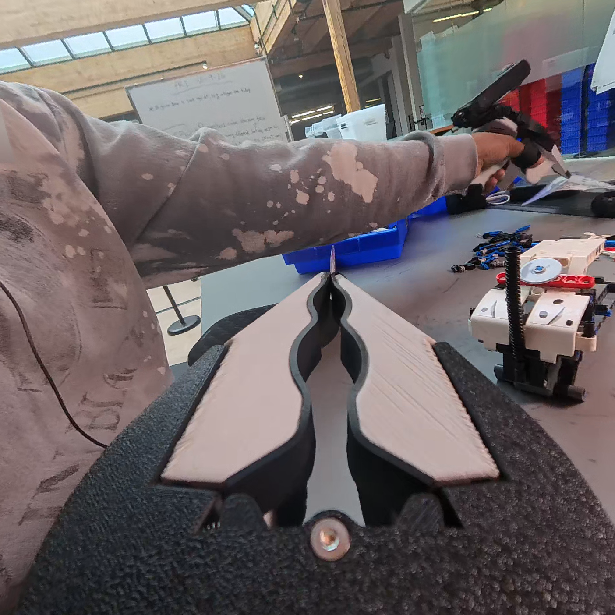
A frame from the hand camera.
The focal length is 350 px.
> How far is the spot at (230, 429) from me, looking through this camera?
Close to 74 mm.
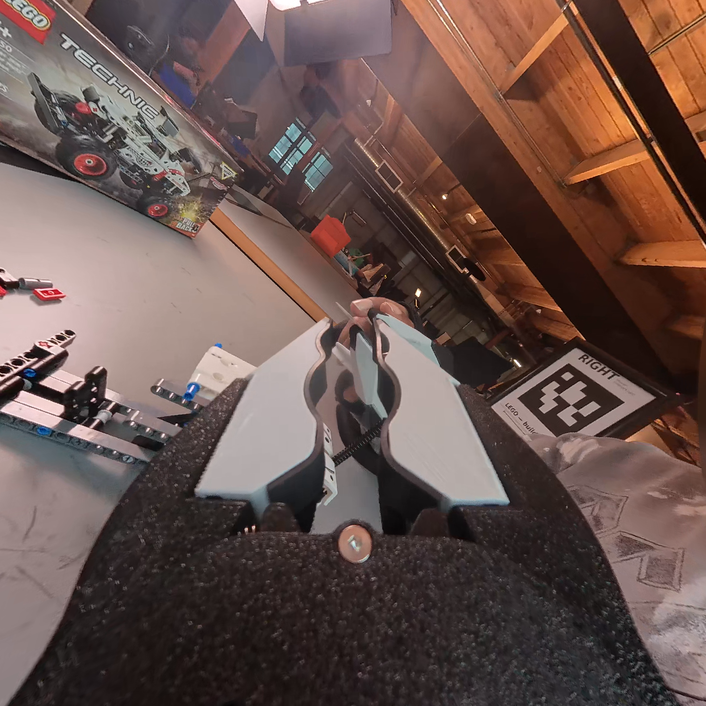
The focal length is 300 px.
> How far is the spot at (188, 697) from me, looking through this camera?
Close to 37 mm.
